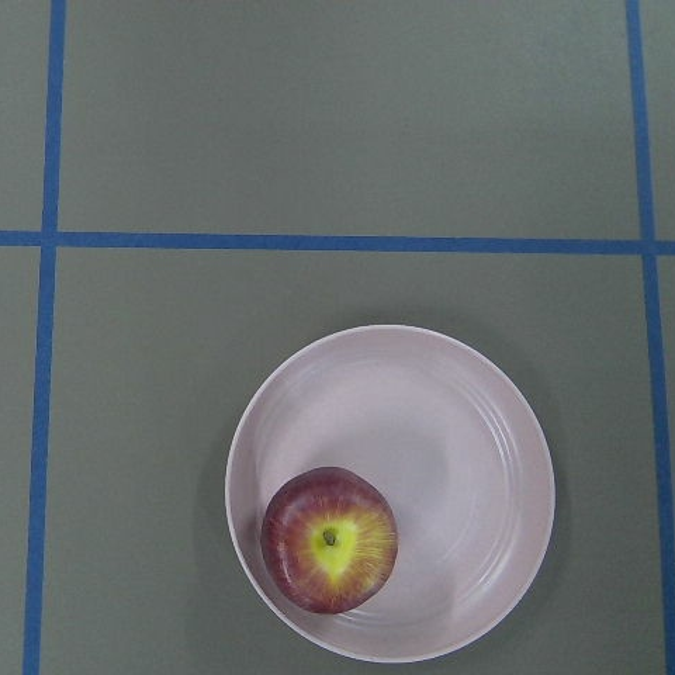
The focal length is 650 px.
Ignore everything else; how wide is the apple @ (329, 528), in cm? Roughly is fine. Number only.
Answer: 7
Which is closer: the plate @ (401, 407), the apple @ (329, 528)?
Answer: apple
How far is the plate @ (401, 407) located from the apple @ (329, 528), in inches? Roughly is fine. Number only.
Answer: 4
